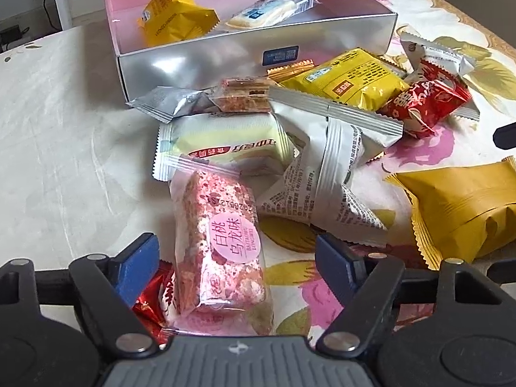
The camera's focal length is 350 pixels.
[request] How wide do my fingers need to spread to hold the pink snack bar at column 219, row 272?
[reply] Roughly 1.5 inches
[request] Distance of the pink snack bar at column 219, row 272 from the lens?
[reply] Roughly 5.4 inches
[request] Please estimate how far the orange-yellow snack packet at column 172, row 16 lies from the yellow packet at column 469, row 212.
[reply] Roughly 9.7 inches
